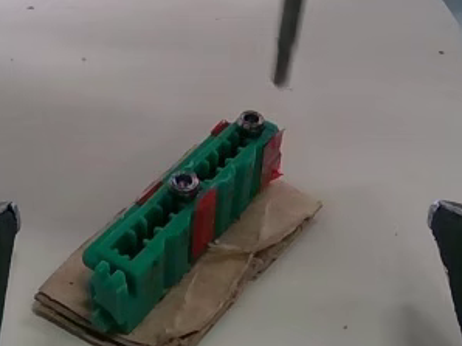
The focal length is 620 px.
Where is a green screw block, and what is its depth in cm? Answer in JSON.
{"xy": [144, 252], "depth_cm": 9.9}
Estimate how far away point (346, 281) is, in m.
0.113
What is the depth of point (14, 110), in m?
0.147
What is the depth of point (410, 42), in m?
0.177
